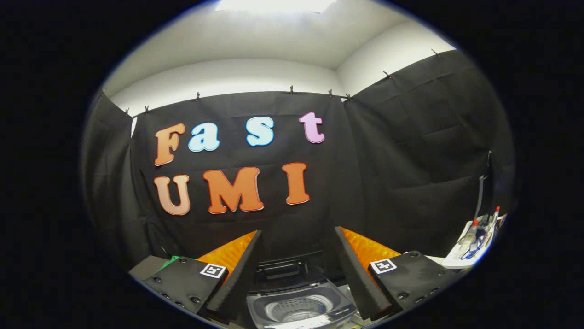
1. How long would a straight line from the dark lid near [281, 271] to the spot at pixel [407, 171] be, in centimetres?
The distance is about 110.5 centimetres.
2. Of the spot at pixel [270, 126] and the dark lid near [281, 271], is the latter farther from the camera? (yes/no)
No
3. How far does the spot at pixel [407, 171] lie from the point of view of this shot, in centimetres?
78.8 centimetres from the camera.
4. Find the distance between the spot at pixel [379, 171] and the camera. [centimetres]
Approximately 100.3 centimetres.
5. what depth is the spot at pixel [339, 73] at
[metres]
About 1.577 metres from the camera.
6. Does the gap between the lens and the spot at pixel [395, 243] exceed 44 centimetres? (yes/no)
Yes
